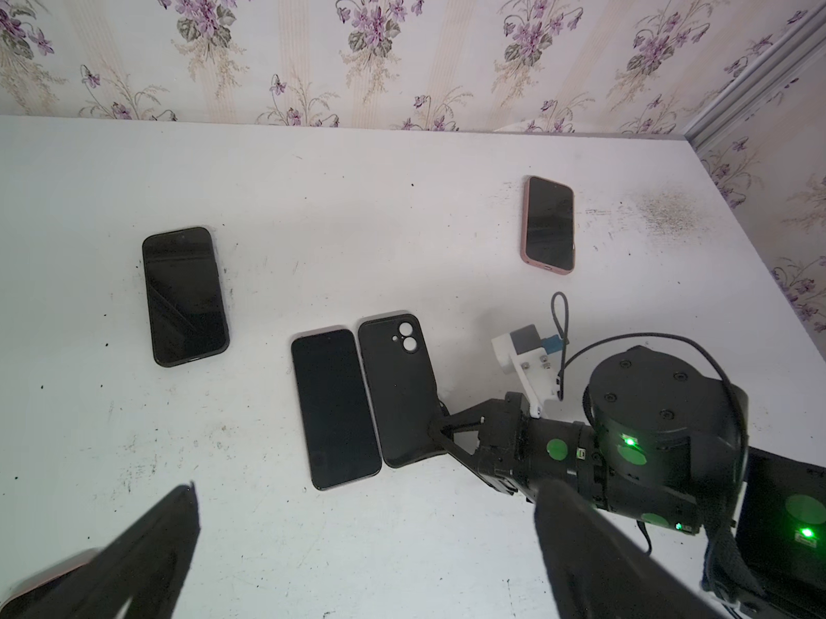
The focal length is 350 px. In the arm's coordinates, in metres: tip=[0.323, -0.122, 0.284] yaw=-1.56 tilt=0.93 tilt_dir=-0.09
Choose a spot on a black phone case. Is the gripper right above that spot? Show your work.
Black phone case: at (399, 370)
Spot straight below the gripper: (330, 495)
Gap right in the picture ~ 0.071 m
Gap up in the picture ~ 0.116 m
Picture right, in the arm's axes = (cos(yaw), sin(yaw)) = (cos(-1.56), sin(-1.56)) = (0.011, -1.000)
Picture up, in the arm's axes = (-sin(yaw), cos(yaw)) = (1.000, 0.011)
Move = gap right * picture right + gap up * picture up = 0.071 * (0.011, -1.000) + 0.116 * (1.000, 0.011) = (0.117, -0.070) m
New position = tip + move = (0.323, -0.122) + (0.117, -0.070) = (0.440, -0.192) m
Length of the move = sqrt(0.117**2 + (-0.070)**2) = 0.136 m
Lined up (within 0.02 m)? 0.136 >= 0.02, so no
